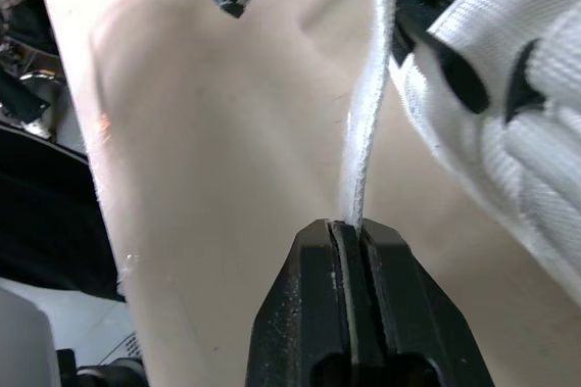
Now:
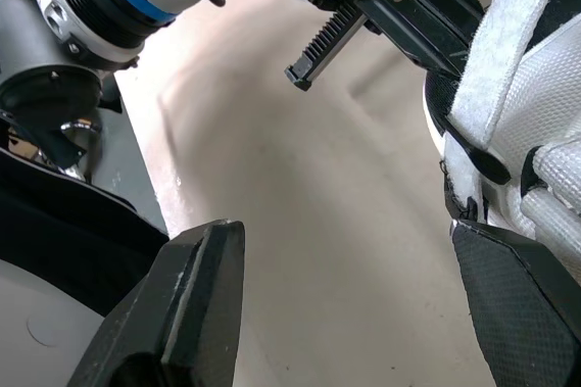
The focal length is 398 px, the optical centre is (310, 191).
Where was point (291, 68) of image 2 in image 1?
out of view
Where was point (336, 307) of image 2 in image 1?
hidden
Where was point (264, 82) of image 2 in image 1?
[204, 14]
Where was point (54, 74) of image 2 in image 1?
out of view
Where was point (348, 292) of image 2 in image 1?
hidden
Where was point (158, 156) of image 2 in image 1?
[86, 104]
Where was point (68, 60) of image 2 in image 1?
out of view
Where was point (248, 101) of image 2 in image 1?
[185, 38]
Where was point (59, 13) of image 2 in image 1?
out of view
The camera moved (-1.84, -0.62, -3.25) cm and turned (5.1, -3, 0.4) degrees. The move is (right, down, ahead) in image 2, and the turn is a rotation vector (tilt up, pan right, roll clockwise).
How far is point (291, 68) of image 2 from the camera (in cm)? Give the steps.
Same point in image 1: out of view, so can't triangulate
Estimated depth ~ 19.3 cm
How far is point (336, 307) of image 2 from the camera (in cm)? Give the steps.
Same point in image 1: hidden, so can't triangulate
Estimated depth ~ 18.4 cm
